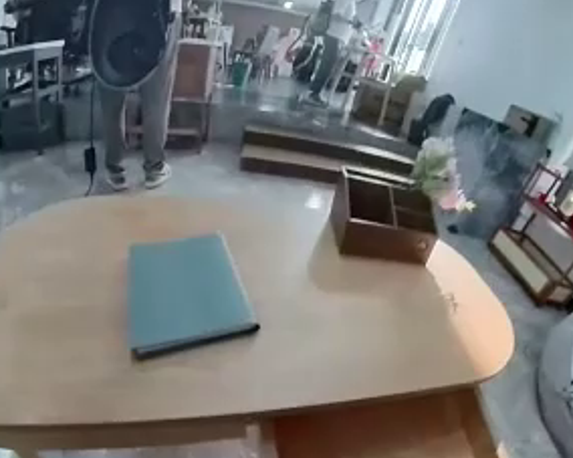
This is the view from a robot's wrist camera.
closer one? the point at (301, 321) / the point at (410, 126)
The point at (301, 321)
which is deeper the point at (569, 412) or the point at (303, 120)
The point at (303, 120)
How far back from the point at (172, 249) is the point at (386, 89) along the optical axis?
About 271.0 centimeters
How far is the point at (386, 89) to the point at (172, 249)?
About 332.4 centimeters
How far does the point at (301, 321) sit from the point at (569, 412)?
About 93.9 centimeters
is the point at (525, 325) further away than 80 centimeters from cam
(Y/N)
Y
